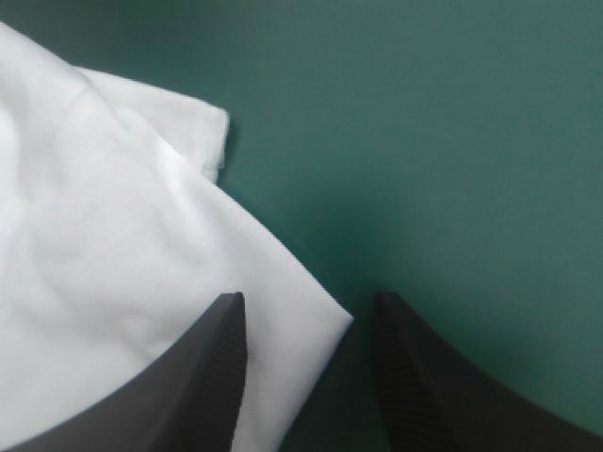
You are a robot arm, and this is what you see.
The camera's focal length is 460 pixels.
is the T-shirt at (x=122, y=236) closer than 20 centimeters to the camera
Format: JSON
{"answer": true}
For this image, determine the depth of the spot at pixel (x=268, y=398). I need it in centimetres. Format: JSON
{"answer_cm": 12.7}
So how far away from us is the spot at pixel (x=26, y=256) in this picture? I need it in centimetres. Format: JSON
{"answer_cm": 13.4}
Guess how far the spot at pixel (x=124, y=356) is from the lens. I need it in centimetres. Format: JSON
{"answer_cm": 12.7}
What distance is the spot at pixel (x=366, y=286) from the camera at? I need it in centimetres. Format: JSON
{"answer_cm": 13.7}
